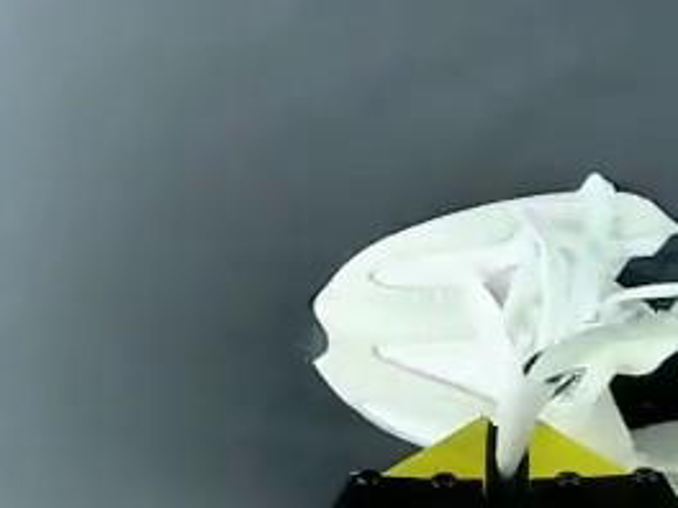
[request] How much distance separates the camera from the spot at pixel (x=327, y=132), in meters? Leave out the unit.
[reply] 0.255
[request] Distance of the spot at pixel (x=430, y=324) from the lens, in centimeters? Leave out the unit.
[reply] 17.3
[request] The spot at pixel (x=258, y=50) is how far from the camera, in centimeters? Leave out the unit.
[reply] 26.7
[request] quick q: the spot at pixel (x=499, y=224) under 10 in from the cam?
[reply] yes
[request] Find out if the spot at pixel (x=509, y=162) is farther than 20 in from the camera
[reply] no
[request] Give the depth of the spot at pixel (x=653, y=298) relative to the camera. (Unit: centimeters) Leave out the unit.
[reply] 14.8
